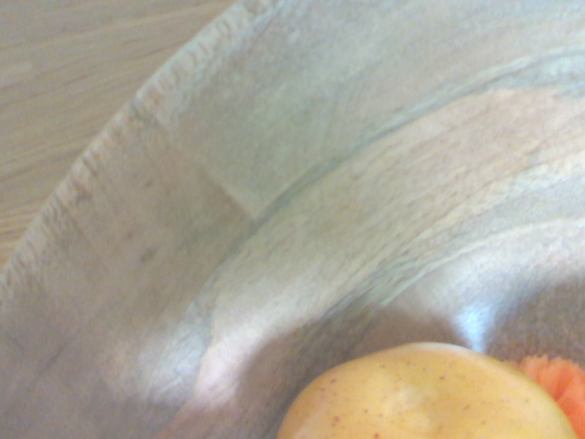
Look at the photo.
> Please tell me the depth of pixel (14, 194) as seen from the camera. Give it in cm. Reply in plain English.
From where the picture was taken, pixel (14, 194) is about 21.7 centimetres away.
> Tell me the distance from the viewpoint to pixel (23, 130). Give it in cm. Reply in plain English.
Pixel (23, 130) is at a depth of 21.5 centimetres.
> what depth is pixel (75, 19) at
Give it in cm. Reply in plain English.
The camera sees pixel (75, 19) at a depth of 21.1 centimetres.
> Camera-to-pixel (159, 28) range? Give it in cm. Reply in plain English.
The z-distance from the camera to pixel (159, 28) is 21.0 centimetres.
> how far pixel (58, 95) from pixel (90, 36)
Give it in cm. Reply in plain English.
Measured in 3D, the distance from pixel (58, 95) to pixel (90, 36) is 2.4 centimetres.
> Checking: how far is pixel (58, 95) from my camera right now? Give it in cm. Reply in plain English.
In camera coordinates, pixel (58, 95) has a depth of 21.4 centimetres.
> How much distance separates the camera from pixel (35, 95)? Give it in cm. Reply in plain English.
From the lens, pixel (35, 95) is about 21.4 centimetres away.
> Can you estimate how far pixel (23, 130) is from pixel (14, 194)? Give it in cm. Reply in plain English.
The real-world distance between pixel (14, 194) and pixel (23, 130) is approximately 2.4 centimetres.
